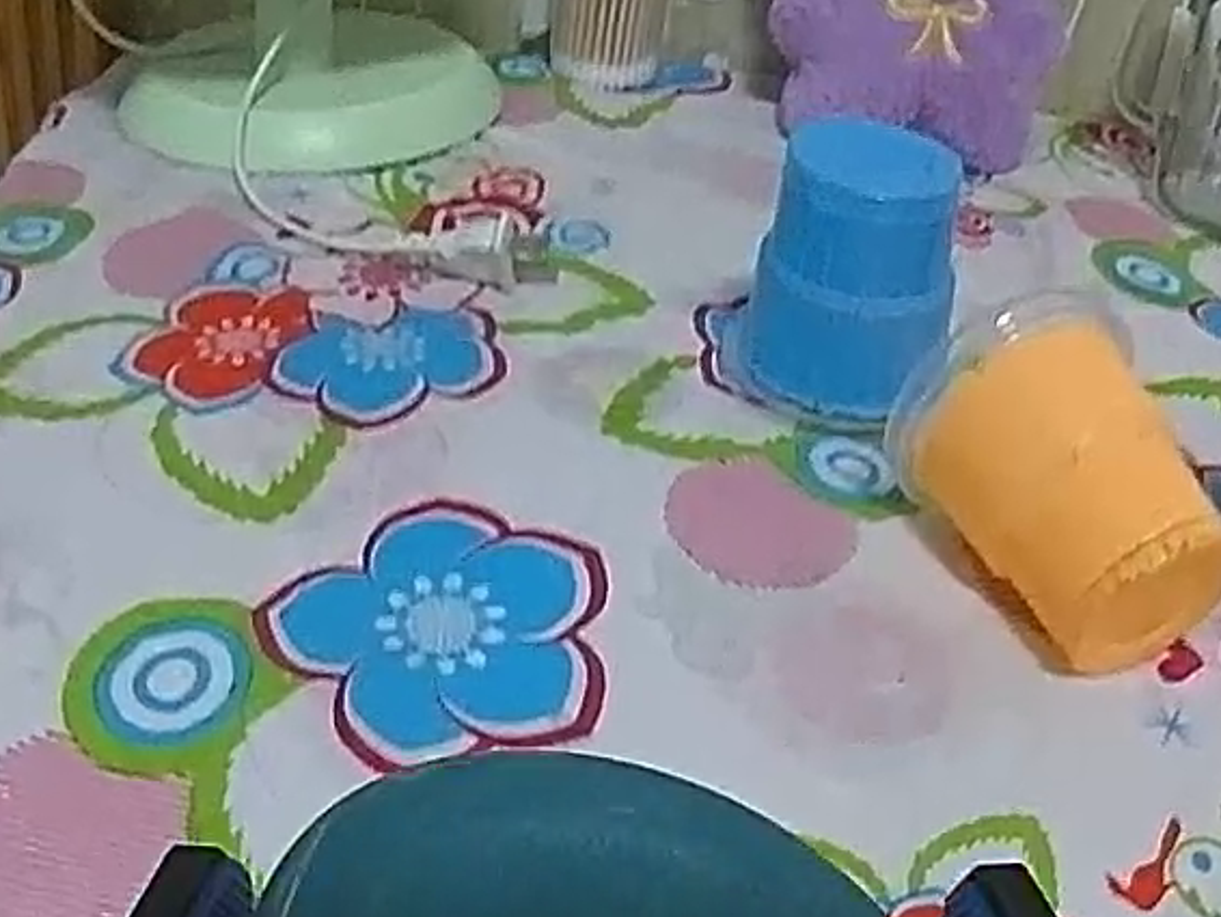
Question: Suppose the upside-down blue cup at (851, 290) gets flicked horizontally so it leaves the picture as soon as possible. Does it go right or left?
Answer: right

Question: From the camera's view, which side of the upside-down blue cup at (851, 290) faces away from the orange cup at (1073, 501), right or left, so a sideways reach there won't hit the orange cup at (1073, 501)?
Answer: left

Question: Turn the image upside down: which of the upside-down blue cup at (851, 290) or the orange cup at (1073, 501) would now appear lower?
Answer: the upside-down blue cup

